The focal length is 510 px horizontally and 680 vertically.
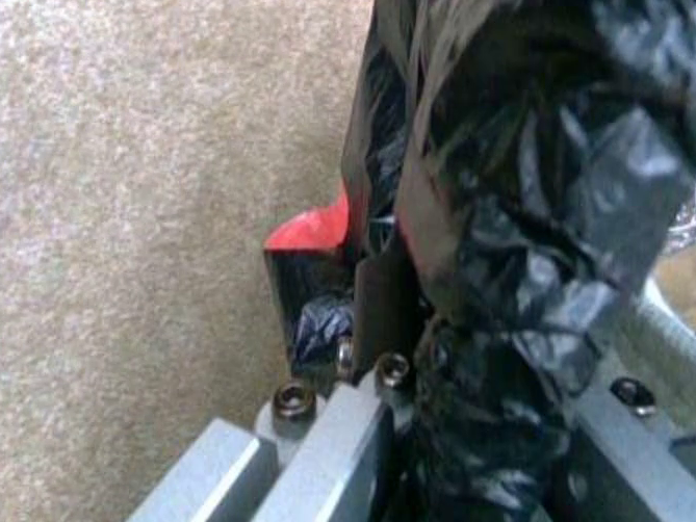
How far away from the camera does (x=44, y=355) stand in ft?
0.88

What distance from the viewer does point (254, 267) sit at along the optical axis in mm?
313

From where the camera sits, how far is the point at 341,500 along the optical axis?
0.235 feet

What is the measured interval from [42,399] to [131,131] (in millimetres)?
121

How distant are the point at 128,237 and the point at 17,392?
0.08 m

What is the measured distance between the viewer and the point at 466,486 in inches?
2.91

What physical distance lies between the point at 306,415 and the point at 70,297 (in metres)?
0.23

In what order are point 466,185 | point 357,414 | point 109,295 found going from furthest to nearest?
point 109,295, point 357,414, point 466,185

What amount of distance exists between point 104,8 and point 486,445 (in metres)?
0.33

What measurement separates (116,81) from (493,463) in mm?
304

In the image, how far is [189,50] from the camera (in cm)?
32.9

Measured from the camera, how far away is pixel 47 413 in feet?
0.86

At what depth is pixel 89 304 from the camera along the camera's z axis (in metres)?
0.28

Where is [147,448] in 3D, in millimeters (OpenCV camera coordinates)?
(-105, 74, 274)

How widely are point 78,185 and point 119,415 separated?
9.9 centimetres

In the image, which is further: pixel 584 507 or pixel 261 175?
pixel 261 175

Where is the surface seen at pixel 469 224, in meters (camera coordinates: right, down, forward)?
(0.015, -0.003, 0.063)

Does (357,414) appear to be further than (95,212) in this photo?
No

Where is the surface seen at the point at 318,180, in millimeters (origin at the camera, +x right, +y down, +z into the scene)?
(-19, -41, 340)

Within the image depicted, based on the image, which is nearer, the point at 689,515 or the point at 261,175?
the point at 689,515

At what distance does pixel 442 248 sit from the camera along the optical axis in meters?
0.07

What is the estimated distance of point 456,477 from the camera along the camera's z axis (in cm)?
7.4

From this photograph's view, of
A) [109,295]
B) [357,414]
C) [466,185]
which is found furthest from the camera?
[109,295]
